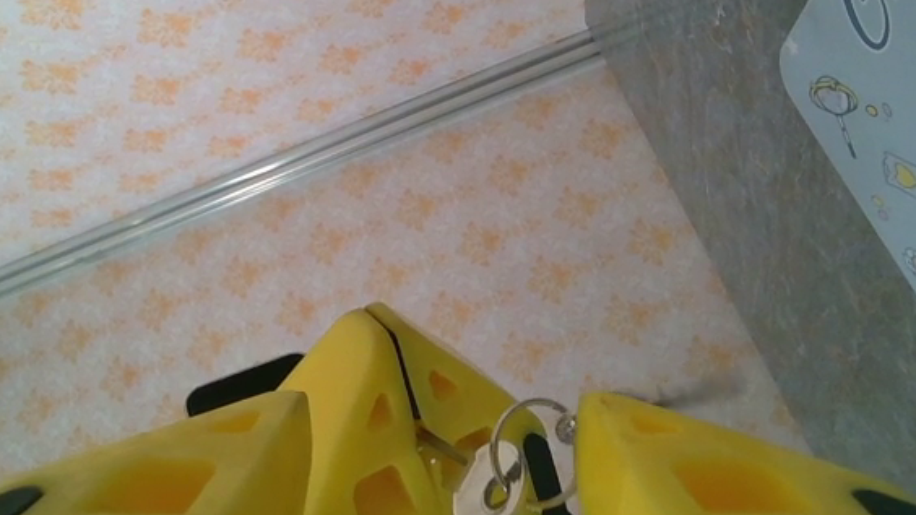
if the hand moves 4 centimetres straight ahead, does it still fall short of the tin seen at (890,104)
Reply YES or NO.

YES

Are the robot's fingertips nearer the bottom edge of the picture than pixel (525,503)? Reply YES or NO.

NO

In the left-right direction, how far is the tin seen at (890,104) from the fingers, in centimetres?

right: 11.5 centimetres

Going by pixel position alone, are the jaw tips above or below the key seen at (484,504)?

above

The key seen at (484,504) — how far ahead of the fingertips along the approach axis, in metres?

around 0.006 metres

